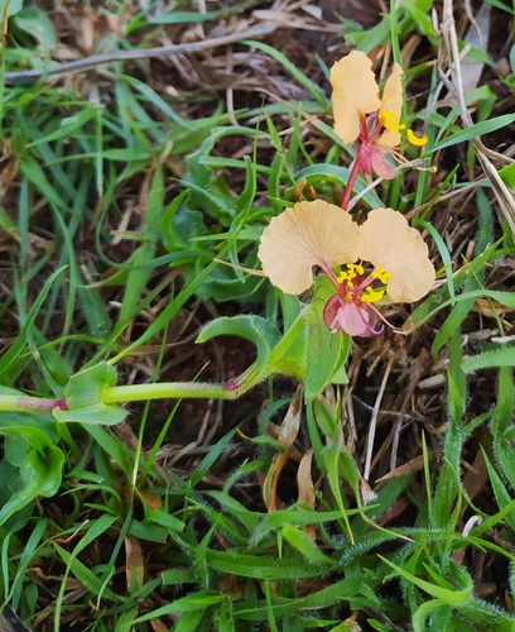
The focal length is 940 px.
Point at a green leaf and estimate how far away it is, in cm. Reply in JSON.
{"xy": [322, 343], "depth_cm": 15.5}
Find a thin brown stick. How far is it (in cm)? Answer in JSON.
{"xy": [138, 54], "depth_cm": 20.4}
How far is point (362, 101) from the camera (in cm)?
15.8
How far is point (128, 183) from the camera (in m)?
0.204
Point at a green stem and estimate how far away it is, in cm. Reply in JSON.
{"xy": [165, 392], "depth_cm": 16.4}
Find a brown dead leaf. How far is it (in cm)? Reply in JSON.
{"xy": [283, 456], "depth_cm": 17.9}
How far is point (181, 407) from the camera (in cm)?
19.0
